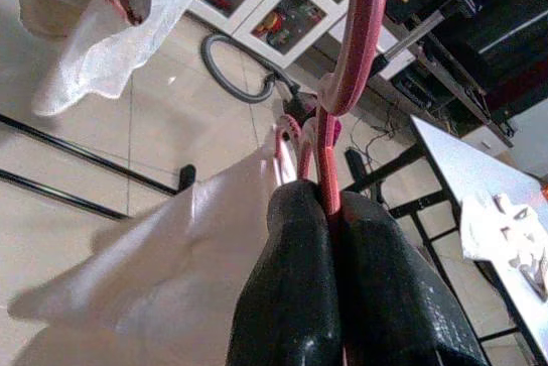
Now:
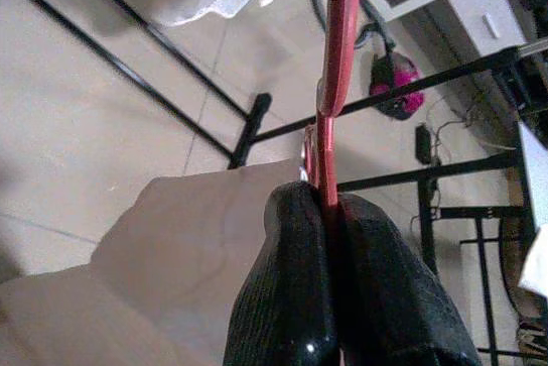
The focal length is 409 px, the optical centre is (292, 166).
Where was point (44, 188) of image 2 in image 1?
out of view
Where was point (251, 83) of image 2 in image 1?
[172, 160]
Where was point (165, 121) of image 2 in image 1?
[93, 222]
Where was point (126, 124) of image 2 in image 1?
[51, 238]
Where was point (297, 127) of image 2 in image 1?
hidden
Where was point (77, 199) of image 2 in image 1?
[15, 332]
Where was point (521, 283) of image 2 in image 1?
[464, 256]
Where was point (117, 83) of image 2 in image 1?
[31, 201]
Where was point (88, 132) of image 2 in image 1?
[11, 259]
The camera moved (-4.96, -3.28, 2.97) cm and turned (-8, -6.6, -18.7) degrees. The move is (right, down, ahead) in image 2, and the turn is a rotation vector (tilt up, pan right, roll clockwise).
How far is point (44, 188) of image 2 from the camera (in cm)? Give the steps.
Match in image 1: out of view, so can't triangulate
Estimated depth: about 75.7 cm
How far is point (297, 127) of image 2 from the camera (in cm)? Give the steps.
Match in image 1: hidden, so can't triangulate
Estimated depth: about 100.4 cm
